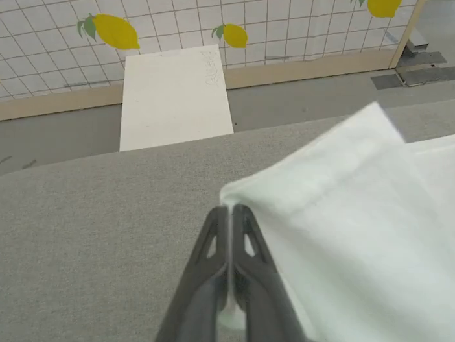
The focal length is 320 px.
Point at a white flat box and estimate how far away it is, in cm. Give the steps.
Pixel: (174, 97)
Opposite edges: (121, 104), (225, 88)
Size in the image = √((225 - 121)² + (104 - 88)²) = 105 px
Real size ≈ 22.0 cm
Depth = focal length · real size / size in the image = 320 · 22.0 / 105 = 67.0 cm
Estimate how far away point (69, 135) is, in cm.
84.4
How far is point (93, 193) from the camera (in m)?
0.31
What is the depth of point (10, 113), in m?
0.86
